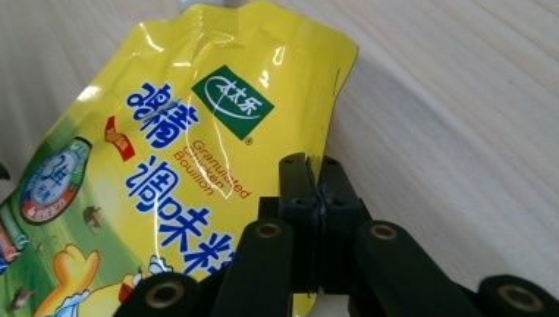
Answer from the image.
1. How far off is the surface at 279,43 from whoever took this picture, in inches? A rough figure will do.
5 inches.
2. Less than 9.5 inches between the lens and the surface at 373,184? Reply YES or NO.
YES.
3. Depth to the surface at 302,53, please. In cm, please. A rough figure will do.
11 centimetres.
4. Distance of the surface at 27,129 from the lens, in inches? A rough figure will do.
7 inches.
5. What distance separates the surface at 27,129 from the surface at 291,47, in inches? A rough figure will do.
7 inches.
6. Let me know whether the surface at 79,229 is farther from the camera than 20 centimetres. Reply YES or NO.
NO.
